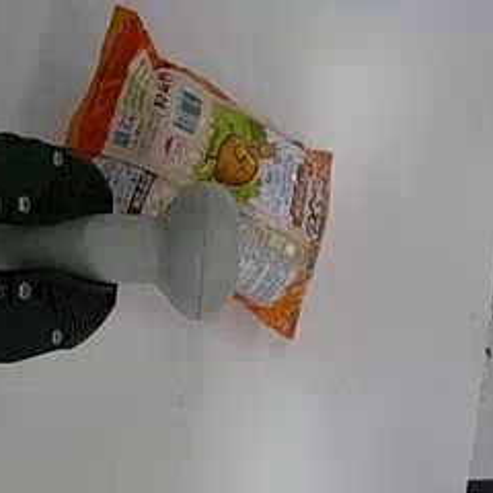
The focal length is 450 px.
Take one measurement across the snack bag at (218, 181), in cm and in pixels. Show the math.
True size ≈ 20.9 cm
Edge pixels: (91, 89), (317, 253)
Size in the image = √((317 - 91)² + (253 - 89)²) = 279 px
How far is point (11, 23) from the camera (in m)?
0.292
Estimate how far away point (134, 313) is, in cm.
34.3
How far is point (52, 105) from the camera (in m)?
0.304
